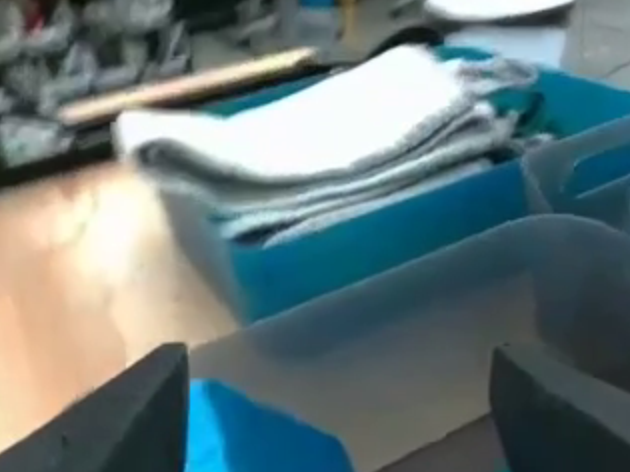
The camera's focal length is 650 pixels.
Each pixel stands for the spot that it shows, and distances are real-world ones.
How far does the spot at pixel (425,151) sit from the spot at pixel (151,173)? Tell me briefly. Around 137 millimeters.
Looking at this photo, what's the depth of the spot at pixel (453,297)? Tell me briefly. Somewhere near 230 millimeters.
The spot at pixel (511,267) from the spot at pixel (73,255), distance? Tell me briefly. Looks like 285 millimeters.
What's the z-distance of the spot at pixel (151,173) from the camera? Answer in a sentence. I'd estimate 305 millimeters.
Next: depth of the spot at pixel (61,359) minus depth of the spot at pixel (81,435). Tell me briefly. Just about 250 millimeters.
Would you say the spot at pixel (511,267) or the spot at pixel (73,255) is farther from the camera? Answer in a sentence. The spot at pixel (73,255) is further.
